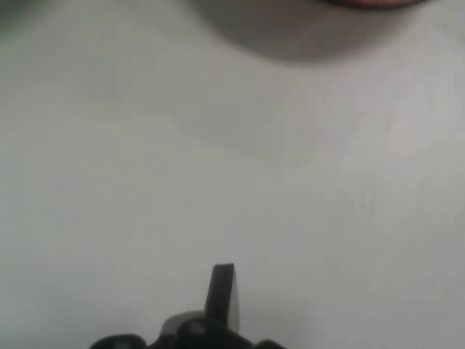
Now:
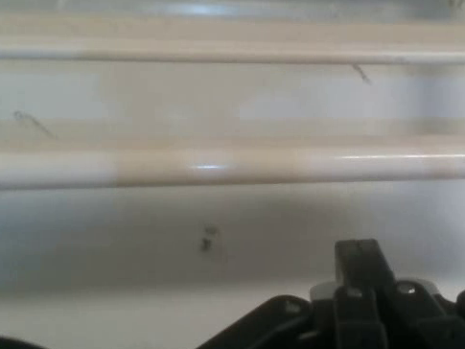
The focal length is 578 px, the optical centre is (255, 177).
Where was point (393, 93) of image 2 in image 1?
out of view
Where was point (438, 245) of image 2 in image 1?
out of view
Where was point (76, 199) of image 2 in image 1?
out of view
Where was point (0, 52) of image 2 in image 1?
out of view
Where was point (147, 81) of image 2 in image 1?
out of view
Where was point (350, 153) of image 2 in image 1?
out of view
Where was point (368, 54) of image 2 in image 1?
out of view
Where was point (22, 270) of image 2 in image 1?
out of view
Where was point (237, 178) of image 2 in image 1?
out of view
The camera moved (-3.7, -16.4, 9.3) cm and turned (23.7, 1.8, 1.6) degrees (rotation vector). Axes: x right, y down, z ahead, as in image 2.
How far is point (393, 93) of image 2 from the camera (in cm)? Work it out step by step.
In image 1: out of view, so can't triangulate
Depth by eye ~ 40.3 cm
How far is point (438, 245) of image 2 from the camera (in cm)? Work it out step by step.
In image 1: out of view, so can't triangulate
Depth by eye ~ 35.0 cm
